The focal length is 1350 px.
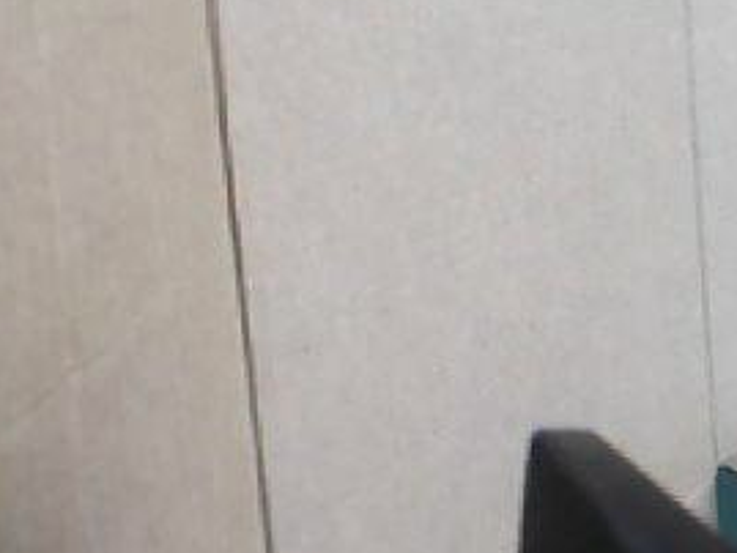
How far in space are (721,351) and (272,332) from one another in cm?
18.4

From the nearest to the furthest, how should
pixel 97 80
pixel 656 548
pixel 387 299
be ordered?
pixel 656 548 → pixel 97 80 → pixel 387 299

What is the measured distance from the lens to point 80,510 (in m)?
0.164

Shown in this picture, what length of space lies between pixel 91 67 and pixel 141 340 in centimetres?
3.6

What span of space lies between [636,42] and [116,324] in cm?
17.3

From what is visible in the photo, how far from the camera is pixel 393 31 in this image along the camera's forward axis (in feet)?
0.731

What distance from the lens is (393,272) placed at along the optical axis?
0.744ft

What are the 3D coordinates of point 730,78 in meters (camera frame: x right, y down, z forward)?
(0.090, -0.050, 0.349)

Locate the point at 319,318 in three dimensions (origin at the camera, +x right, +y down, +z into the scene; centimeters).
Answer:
(-0.8, 0.7, 20.9)

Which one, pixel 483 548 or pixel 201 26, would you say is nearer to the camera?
pixel 201 26

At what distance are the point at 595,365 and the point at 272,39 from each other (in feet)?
0.418

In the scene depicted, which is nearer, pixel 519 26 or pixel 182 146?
pixel 182 146

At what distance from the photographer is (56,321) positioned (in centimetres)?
15.8

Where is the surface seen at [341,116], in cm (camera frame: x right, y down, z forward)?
(-0.4, -2.5, 21.2)

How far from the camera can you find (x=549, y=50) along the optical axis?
26.9cm

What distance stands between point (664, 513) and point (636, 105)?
21.2 cm

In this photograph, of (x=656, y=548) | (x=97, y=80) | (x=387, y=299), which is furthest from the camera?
(x=387, y=299)

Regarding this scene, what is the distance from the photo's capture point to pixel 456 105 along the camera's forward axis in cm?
24.1

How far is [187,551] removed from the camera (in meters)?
0.184

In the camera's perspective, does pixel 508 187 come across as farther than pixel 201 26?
Yes

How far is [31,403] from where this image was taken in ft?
0.509

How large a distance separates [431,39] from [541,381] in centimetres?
7.7

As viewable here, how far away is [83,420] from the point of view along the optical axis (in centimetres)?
16.3
